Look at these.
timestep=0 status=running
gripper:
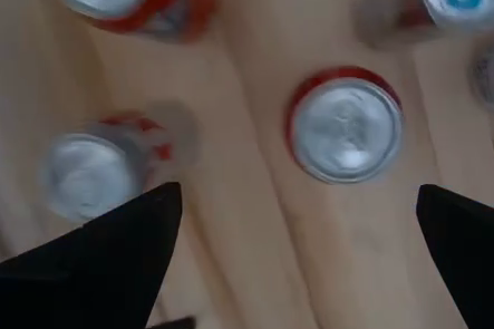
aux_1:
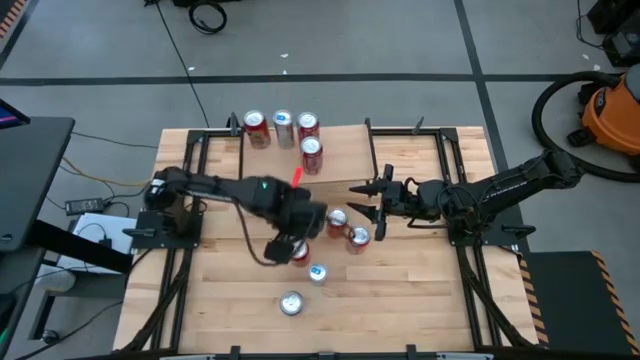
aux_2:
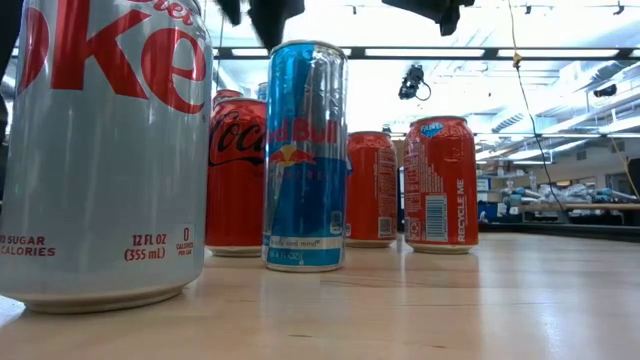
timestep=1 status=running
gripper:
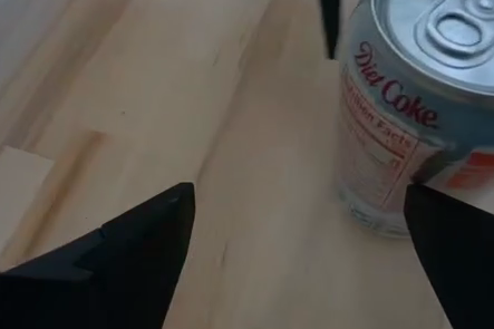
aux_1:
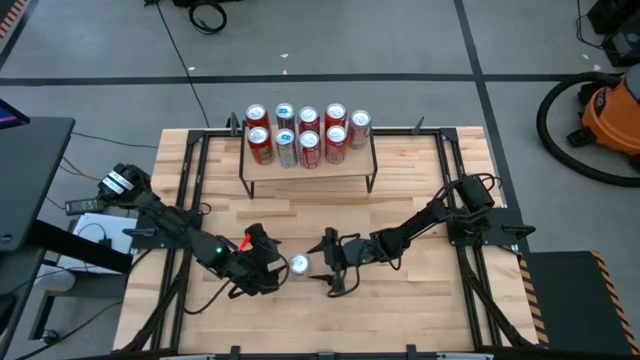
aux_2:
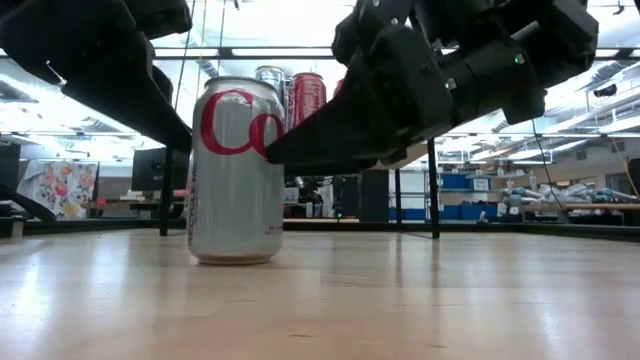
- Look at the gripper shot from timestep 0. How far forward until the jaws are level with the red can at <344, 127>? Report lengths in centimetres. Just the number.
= 7.3
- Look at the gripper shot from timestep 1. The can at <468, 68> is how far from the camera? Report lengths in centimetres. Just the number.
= 8.8
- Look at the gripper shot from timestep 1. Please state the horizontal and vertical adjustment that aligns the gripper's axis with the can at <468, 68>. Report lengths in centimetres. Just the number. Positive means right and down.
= 3.9, -4.2
